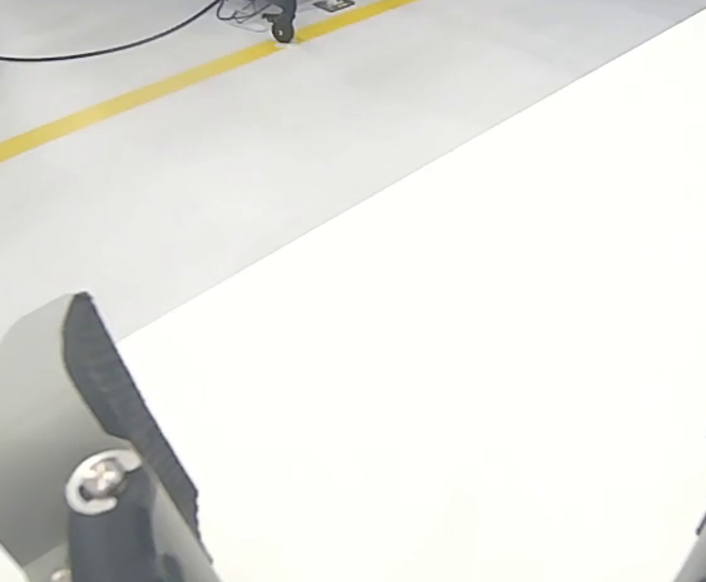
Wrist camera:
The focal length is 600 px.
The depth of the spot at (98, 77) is 2.00 metres.
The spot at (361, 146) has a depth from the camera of 1.62 metres.
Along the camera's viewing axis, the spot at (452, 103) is 1.76 metres out.
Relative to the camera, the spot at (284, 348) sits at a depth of 0.35 metres.
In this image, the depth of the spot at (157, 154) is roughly 1.66 metres.
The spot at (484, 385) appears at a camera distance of 0.32 metres.
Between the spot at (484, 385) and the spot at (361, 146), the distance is 1.38 metres.
